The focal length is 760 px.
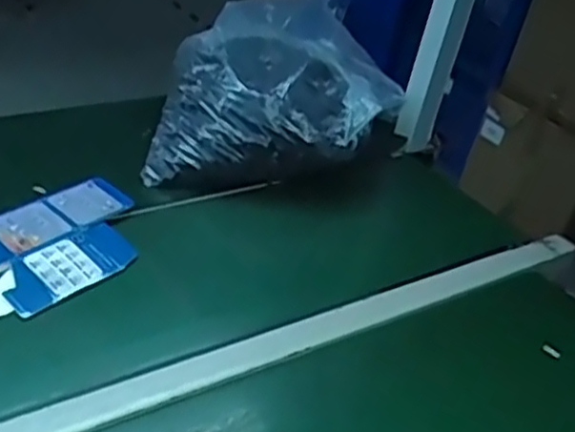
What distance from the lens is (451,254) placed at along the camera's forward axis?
1191 mm

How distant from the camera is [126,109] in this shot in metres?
1.08

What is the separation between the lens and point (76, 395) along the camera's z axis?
2.349 ft

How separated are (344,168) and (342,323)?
299mm

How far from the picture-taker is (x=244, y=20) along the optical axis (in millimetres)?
1102

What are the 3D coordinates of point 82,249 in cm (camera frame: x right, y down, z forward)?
(-23.3, 3.8, 85.0)

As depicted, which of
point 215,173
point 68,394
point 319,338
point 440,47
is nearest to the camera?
point 68,394

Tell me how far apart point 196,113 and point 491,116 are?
142.4 cm

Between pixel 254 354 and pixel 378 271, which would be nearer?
pixel 254 354

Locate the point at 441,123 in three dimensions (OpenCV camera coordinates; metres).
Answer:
(0.458, -0.275, 2.259)

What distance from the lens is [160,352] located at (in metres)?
0.80

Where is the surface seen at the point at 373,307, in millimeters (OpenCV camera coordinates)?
(101, 108, 901)

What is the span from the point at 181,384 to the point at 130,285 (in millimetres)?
149

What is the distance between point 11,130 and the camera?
1014 millimetres

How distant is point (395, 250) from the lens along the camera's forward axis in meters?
1.16

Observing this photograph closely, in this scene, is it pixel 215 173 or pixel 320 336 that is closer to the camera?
pixel 320 336

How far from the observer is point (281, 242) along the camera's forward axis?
3.402 ft

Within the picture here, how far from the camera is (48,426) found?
67.2 cm

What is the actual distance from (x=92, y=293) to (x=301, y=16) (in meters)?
0.55

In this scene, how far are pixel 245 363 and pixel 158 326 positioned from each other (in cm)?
11.1

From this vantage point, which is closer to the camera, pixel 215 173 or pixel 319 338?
pixel 319 338

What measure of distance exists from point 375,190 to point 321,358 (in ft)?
1.25

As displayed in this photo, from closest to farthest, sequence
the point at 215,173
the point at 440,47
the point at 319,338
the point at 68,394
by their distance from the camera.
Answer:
the point at 68,394 → the point at 319,338 → the point at 215,173 → the point at 440,47
